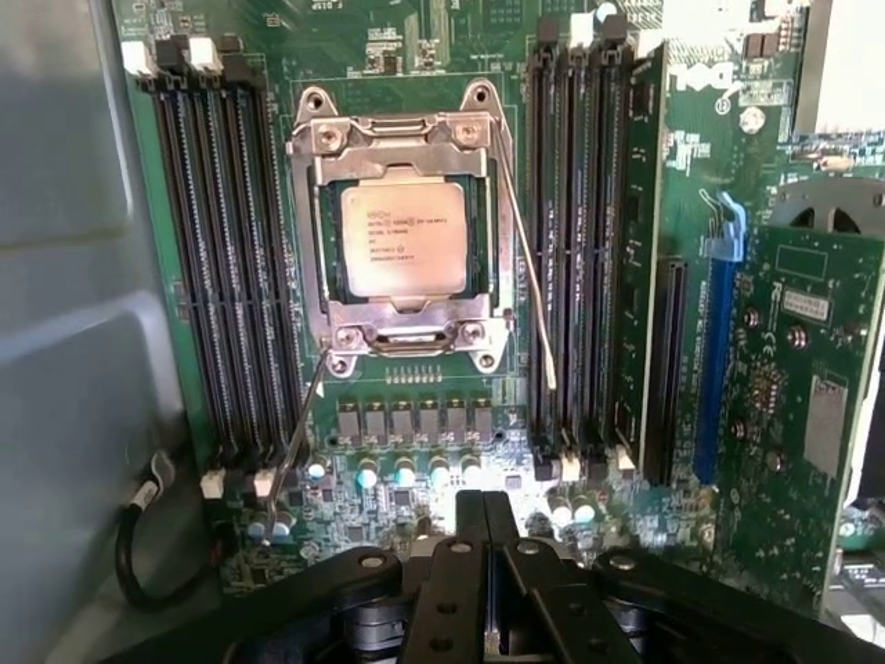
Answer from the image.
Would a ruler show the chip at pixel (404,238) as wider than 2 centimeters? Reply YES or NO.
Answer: YES
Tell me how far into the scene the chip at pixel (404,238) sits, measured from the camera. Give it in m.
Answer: The depth is 0.190 meters.
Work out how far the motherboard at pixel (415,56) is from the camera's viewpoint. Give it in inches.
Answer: Somewhere near 7.1 inches.
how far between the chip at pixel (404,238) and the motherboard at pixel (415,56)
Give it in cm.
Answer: About 6.0 centimeters apart.
